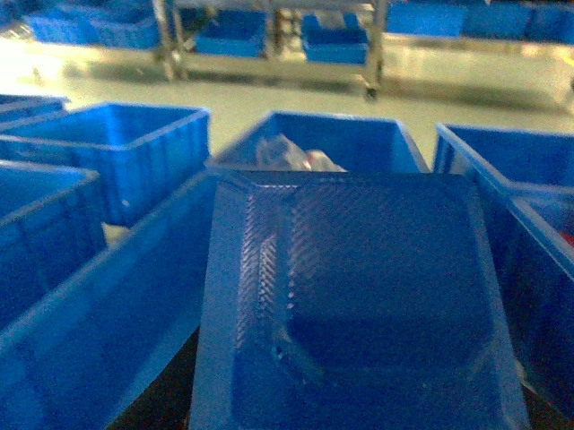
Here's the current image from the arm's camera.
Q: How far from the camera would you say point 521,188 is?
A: 49.5 cm
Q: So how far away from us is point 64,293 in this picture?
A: 27.5 cm
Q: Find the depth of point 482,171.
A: 57.7 cm
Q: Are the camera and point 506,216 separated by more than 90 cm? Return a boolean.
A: False
